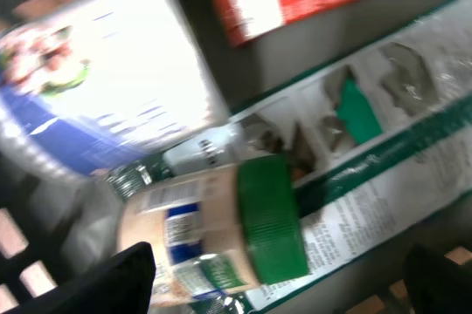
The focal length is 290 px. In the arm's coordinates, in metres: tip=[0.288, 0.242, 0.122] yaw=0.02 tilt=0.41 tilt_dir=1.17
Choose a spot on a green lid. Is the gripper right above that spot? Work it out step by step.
Green lid: at (269, 212)
Where the gripper would land: (264, 229)
Error right in the image: about 0.002 m
Error up in the image: about 0.007 m
Image right, in the arm's axes = (cos(yaw), sin(yaw)) = (cos(0.02), sin(0.02)) = (1.000, 0.020)
Image up, in the arm's axes = (-sin(yaw), cos(yaw)) = (-0.020, 1.000)
Move = error right * image right + error up * image up = 0.002 * (1.000, 0.020) + 0.007 * (-0.020, 1.000) = (0.002, 0.007) m
Goal = tip + move = (0.288, 0.242) + (0.002, 0.007) = (0.290, 0.249) m
Distance to move = sqrt(0.002^2 + 0.007^2) = 0.007 m
Lined up (within 0.02 m)? 0.007 < 0.02, so yes
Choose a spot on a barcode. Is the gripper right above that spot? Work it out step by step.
Barcode: at (180, 194)
Where the gripper would land: (264, 229)
Error right in the image: about -0.038 m
Error up in the image: about 0.013 m
Image right, in the arm's axes = (cos(yaw), sin(yaw)) = (cos(0.02), sin(0.02)) = (1.000, 0.020)
Image up, in the arm's axes = (-sin(yaw), cos(yaw)) = (-0.020, 1.000)
Move = error right * image right + error up * image up = -0.038 * (1.000, 0.020) + 0.013 * (-0.020, 1.000) = (-0.038, 0.012) m
Goal = tip + move = (0.288, 0.242) + (-0.038, 0.012) = (0.250, 0.254) m
Distance to move = sqrt((-0.038)^2 + 0.012^2) = 0.040 m
Lined up (within 0.02 m)? 0.040 >= 0.02, so no
